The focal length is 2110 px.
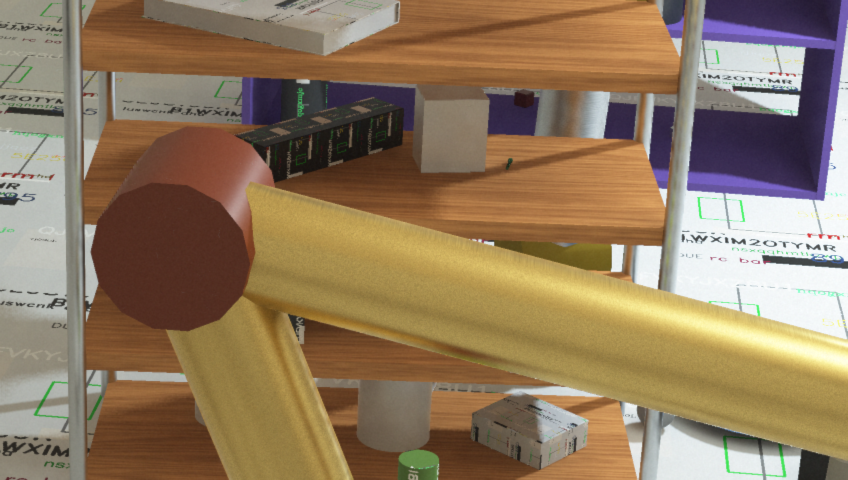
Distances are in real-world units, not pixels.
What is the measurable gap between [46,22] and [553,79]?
1735 millimetres

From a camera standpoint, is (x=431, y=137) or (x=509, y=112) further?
(x=509, y=112)

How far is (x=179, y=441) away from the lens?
202.7cm

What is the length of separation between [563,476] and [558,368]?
2.324 ft

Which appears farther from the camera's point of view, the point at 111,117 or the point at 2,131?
the point at 2,131

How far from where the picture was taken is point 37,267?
2.44m

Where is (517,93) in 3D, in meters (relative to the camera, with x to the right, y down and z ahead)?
(0.135, -0.211, 3.041)

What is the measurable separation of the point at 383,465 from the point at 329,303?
723mm

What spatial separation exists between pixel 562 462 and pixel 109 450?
43.2 centimetres

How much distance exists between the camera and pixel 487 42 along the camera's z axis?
6.080 ft

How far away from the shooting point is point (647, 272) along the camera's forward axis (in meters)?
2.52

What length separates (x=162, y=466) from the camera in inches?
77.91

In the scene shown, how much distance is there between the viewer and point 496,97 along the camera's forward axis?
3.08 meters

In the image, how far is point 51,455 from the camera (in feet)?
6.64

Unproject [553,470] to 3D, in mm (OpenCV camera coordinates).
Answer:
(123, 219, 2009)

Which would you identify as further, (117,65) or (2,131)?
(2,131)

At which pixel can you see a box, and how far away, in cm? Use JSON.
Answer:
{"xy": [529, 430], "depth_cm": 202.0}

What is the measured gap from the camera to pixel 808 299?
246.9cm
